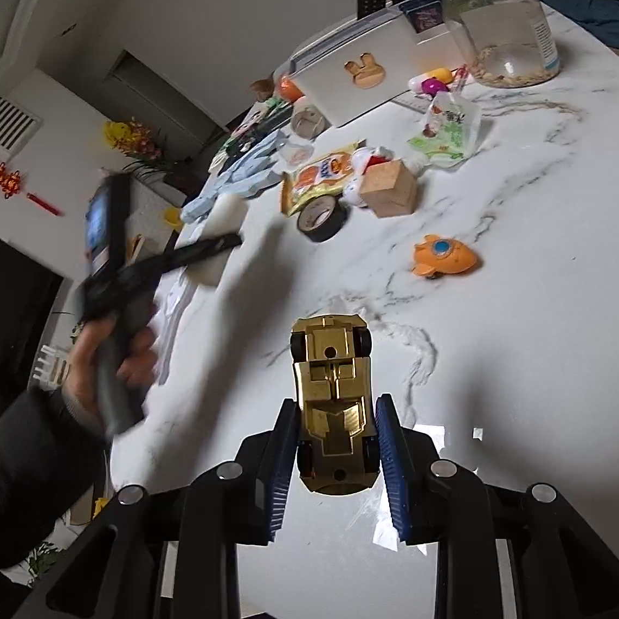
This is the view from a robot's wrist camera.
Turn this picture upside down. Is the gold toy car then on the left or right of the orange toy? Right
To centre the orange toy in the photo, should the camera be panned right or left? Right
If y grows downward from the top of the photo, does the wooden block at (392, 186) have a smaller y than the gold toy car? Yes
